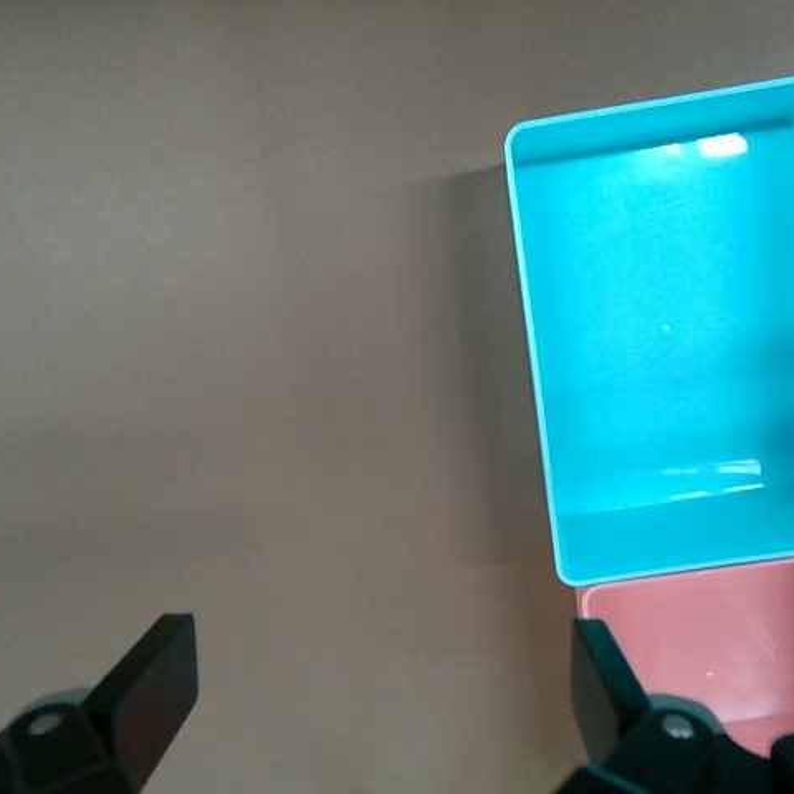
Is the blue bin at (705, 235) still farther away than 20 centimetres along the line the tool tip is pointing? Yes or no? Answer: Yes
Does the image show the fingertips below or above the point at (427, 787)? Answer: Above
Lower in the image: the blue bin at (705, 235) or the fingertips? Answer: The fingertips
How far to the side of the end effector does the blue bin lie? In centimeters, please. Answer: Right by 22.9 centimetres
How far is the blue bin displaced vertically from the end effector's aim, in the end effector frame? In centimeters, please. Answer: Up by 14.8 centimetres
